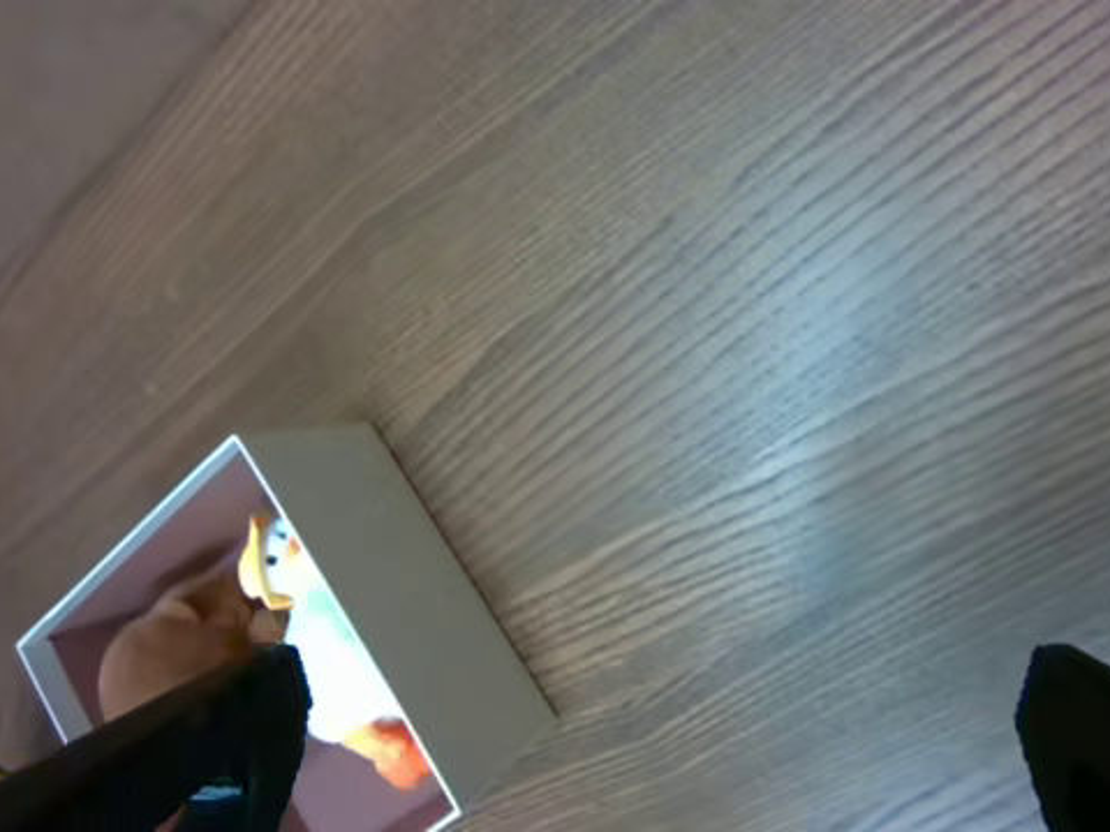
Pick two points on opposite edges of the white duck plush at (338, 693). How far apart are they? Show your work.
True size ≈ 14.5 cm
Edge pixels: (247, 538), (393, 784)
Size in the image = √((393 − 247)² + (784 − 538)²) = 286 px
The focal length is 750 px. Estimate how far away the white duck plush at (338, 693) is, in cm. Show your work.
Distance = focal length × true size ÷ size in the image = 750 × 14.5 ÷ 286 = 38.0 cm
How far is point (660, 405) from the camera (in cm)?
36.1
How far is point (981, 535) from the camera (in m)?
0.316
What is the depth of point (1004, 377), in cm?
31.1
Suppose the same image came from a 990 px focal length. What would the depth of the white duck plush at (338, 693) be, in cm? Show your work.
Distance = focal length × true size ÷ size in the image = 990 × 14.5 ÷ 286 = 50.2 cm
